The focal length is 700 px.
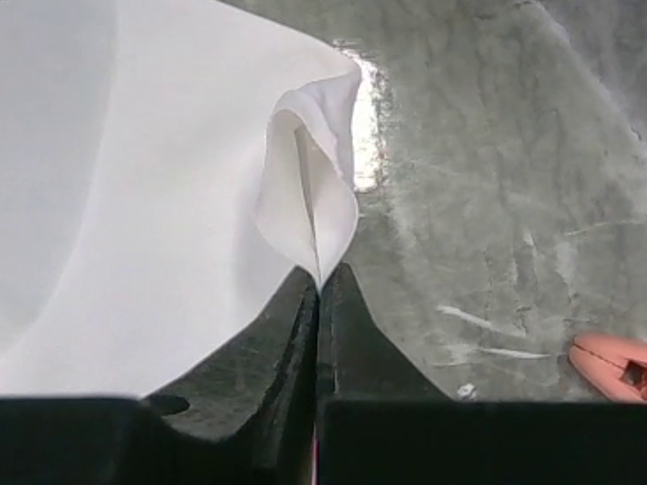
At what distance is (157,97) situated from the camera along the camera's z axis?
175 mm

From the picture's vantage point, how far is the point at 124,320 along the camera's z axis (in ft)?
0.584

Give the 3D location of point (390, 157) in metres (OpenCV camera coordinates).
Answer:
(0.018, -0.022, 0.180)

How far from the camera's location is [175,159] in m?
0.176

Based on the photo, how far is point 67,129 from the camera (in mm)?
174

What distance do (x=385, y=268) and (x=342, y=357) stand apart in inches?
3.45

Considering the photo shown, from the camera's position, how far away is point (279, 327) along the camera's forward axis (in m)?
0.107

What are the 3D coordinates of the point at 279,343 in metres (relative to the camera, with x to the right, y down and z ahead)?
(-0.006, 0.014, 0.100)

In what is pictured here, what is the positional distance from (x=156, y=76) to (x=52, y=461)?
0.154 metres

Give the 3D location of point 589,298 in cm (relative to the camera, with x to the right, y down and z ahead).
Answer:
(7.1, 1.5, 18.4)

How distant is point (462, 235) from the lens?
18.1 centimetres

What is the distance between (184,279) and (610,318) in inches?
4.44

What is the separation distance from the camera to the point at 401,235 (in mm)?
180

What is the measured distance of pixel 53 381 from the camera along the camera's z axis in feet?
0.581

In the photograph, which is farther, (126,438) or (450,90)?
(450,90)

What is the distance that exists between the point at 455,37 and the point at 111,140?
0.306ft

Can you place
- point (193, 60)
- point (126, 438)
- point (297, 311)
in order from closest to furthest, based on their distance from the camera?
point (126, 438), point (297, 311), point (193, 60)

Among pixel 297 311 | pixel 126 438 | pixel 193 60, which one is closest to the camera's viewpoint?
pixel 126 438

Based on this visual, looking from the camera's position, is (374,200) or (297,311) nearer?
(297,311)

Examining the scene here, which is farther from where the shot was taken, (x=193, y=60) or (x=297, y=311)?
(x=193, y=60)

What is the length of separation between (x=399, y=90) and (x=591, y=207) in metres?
0.060

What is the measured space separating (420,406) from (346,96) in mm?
148

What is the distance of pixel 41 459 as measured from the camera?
0.034m
